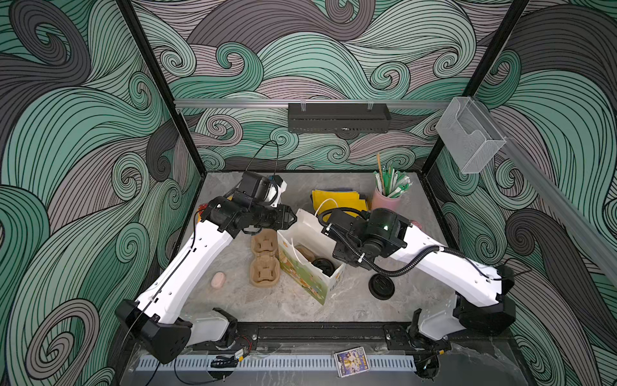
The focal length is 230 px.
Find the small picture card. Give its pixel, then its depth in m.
(350, 361), 0.693 m
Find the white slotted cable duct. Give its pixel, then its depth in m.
(290, 362), 0.711 m
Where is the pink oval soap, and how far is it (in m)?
(218, 279), 0.848 m
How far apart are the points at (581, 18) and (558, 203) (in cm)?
45.5
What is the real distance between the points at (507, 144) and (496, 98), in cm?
19.3
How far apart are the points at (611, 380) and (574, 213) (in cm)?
36.9
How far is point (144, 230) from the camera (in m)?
0.84
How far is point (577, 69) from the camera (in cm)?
57.6
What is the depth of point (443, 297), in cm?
83.1
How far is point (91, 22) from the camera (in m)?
0.62
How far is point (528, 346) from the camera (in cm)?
70.3
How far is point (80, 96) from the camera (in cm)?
58.6
